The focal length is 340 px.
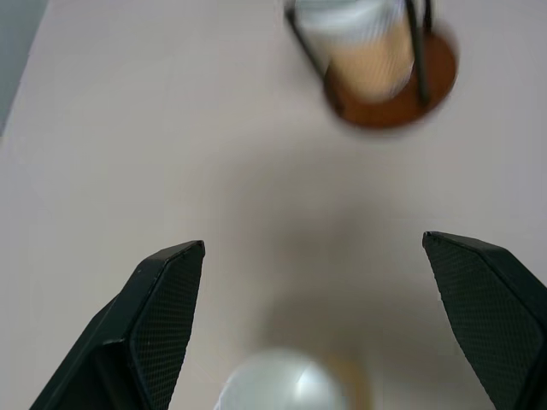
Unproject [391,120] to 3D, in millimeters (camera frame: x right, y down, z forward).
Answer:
(88, -65, 252)

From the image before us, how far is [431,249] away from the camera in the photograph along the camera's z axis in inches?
4.06

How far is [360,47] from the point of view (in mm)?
206

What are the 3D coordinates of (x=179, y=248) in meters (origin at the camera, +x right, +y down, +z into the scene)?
(-0.026, 0.012, 0.092)

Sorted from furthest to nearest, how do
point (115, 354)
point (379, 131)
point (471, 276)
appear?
point (379, 131)
point (471, 276)
point (115, 354)

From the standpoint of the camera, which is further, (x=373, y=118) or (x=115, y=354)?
(x=373, y=118)

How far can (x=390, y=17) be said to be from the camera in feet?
0.614

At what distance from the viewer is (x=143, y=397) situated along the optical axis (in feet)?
0.205

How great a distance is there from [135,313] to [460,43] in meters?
0.280

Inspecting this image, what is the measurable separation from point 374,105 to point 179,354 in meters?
0.236

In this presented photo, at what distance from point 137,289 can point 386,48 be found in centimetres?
20.6

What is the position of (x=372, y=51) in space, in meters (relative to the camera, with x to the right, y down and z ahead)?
(0.061, -0.098, 0.210)

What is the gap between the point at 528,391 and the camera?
64 millimetres

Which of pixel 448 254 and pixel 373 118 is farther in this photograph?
pixel 373 118

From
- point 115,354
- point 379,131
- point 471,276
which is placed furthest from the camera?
point 379,131

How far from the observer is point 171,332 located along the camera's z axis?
0.076 m

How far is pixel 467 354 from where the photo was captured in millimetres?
83

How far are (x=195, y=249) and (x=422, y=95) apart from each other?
0.212m

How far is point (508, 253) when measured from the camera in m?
0.077

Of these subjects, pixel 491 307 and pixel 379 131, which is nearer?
pixel 491 307

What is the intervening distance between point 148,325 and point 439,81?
259 millimetres

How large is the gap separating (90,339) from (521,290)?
0.082 meters

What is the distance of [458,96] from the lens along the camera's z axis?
0.777 ft
